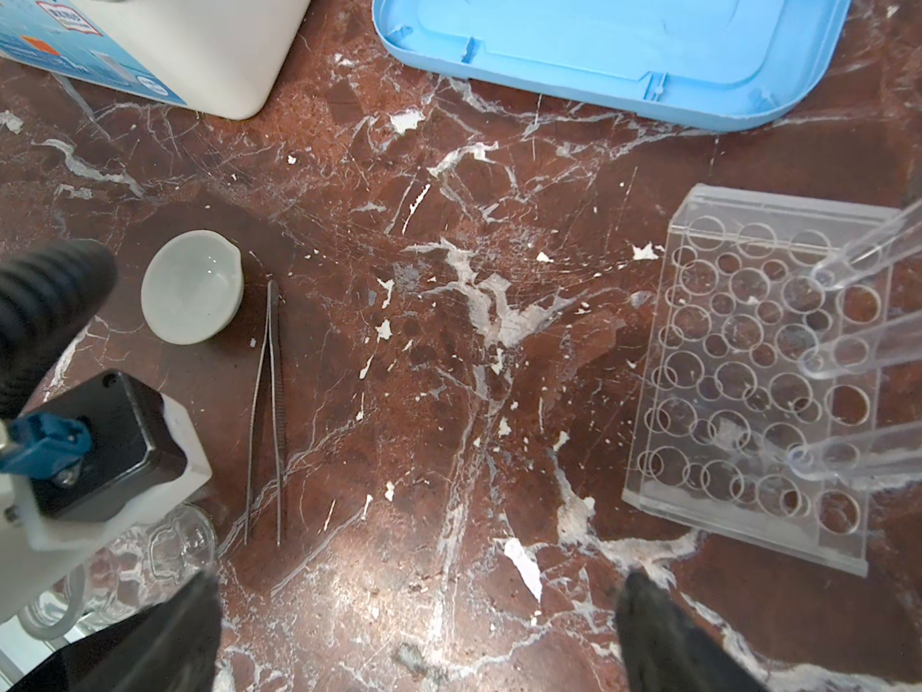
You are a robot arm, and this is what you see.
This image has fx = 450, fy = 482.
<question>in this photo, which way does the blue lid have to slide to end up at the white dish seen at <191, 293>: right or left?</question>
<answer>left</answer>
<question>If the gripper travels 0.13 m the way it's pointing, do its fingertips stop short of the point level with the blue lid? Answer yes or no.</question>
<answer>Yes.</answer>
<question>Judging by the image, which way, down or up, should the blue lid go to reach the white dish seen at <191, 293>?</question>
<answer>down</answer>
